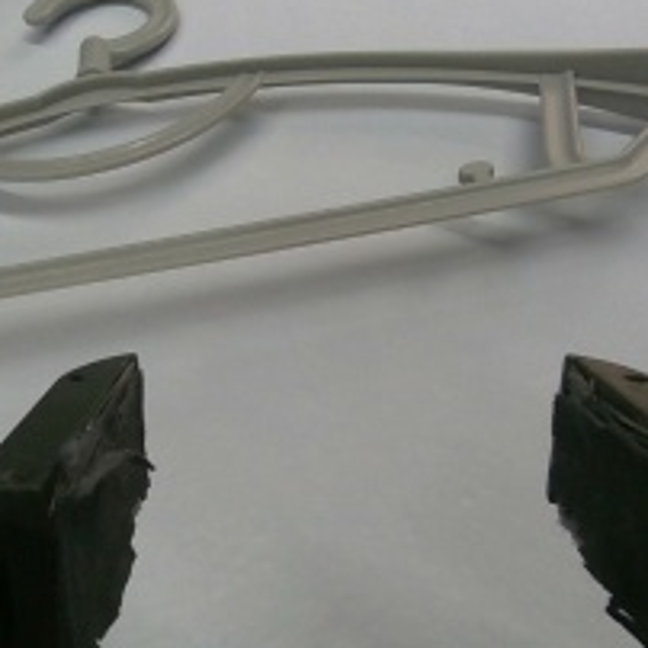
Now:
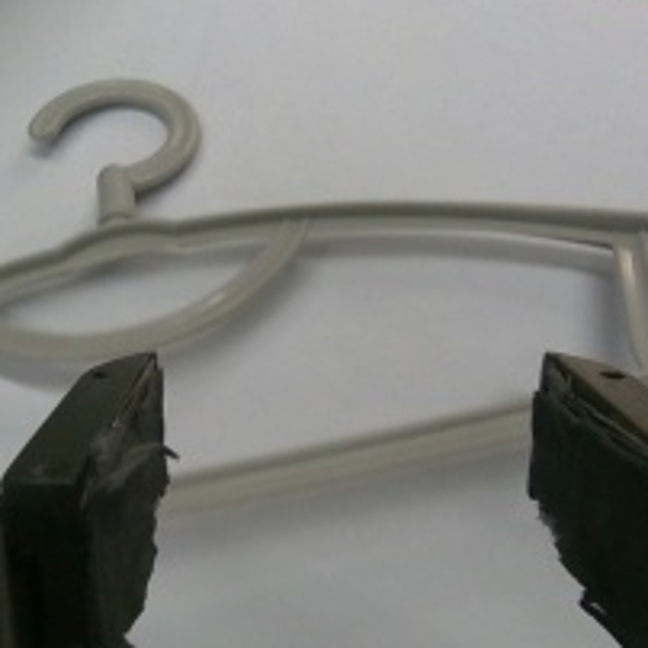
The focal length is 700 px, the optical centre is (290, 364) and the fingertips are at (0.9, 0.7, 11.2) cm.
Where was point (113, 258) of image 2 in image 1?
[88, 106]
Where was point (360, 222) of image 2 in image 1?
[311, 72]
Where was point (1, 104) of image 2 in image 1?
[5, 2]
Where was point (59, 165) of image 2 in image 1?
[51, 49]
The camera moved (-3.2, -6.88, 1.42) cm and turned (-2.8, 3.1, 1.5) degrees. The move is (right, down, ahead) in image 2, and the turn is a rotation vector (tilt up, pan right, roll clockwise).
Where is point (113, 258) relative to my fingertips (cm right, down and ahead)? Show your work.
In image 1: (88, 106)
Lens distortion: small
With the camera's turn undone = (88, 106) rotated by (2.8, -3.1, -1.5) degrees = (34, 67)
Disparity in y = 67 − 258 = -191 px
Pixels from centre = 67 − 364 = -297 px
Depth = (focal length × move down − pixels from centre × move ahead) ÷ disparity = (700 × (-6.88) − (-297) × 1.42) ÷ (-191) = (-4816 − (-421.74)) ÷ (-191) = -4394.26 ÷ (-191) = 23.0 cm
Right of the camera = (x − centre x) × depth ÷ focal length = (113 − 290) × 23.0 ÷ 700 = -5.8 cm
Down from the camera = (y − centre y) × depth ÷ focal length = (258 − 364) × 23.0 ÷ 700 = -3.5 cm
From the fingertips = (right, down, depth) − fingertips = (-5.8, -3.5, 23.0) − (0.9, 0.7, 11.2) = (-6.7, -4.2, 11.8) cm
Would closing now pinch that exact spot? no
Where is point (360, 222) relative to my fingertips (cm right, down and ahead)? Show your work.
In image 1: (311, 72)
Lens distortion: small
With the camera's turn undone = (311, 72) rotated by (2.8, -3.1, -1.5) degrees = (265, 31)
Disparity in y = 31 − 222 = -191 px
Pixels from centre = 31 − 364 = -333 px
Depth = (focal length × move down − pixels from centre × move ahead) ÷ disparity = (700 × (-6.88) − (-333) × 1.42) ÷ (-191) = (-4816 − (-472.86)) ÷ (-191) = -4343.14 ÷ (-191) = 22.7 cm
Right of the camera = (x − centre x) × depth ÷ focal length = (360 − 290) × 22.7 ÷ 700 = 2.3 cm
Down from the camera = (y − centre y) × depth ÷ focal length = (222 − 364) × 22.7 ÷ 700 = -4.6 cm
From the fingertips = (right, down, depth) − fingertips = (2.3, -4.6, 22.7) − (0.9, 0.7, 11.2) = (1.4, -5.3, 11.5) cm
Would closing now pinch that exact spot? no
